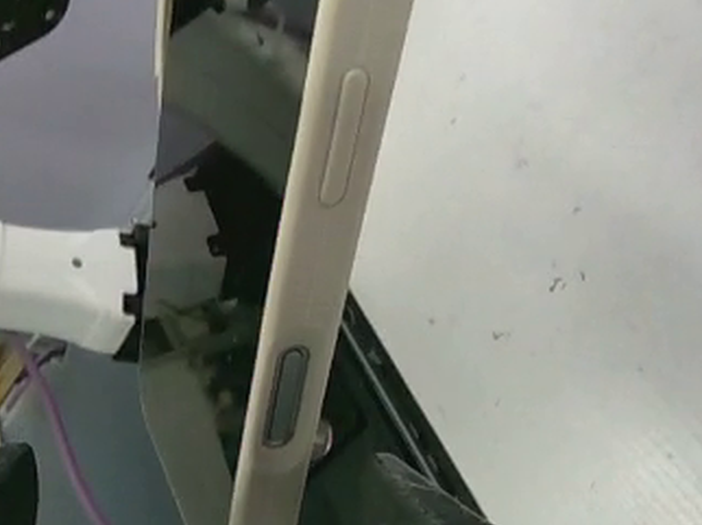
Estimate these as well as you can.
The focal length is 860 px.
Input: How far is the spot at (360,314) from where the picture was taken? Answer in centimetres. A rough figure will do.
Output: Depth: 59 centimetres.
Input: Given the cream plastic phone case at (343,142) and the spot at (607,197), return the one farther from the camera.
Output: The spot at (607,197) is further.
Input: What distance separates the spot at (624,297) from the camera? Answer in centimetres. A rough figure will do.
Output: Somewhere near 46 centimetres.
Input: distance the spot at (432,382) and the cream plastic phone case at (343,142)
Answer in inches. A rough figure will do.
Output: Straight line: 17 inches.
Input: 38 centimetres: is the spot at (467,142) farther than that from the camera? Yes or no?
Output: Yes
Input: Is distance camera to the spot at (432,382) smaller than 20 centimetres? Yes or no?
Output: No
